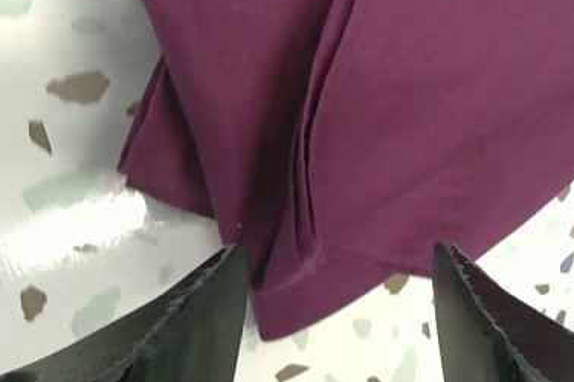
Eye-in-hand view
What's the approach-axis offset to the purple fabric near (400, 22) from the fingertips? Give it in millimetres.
107 mm along the approach axis.
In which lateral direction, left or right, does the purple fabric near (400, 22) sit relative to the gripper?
Right!
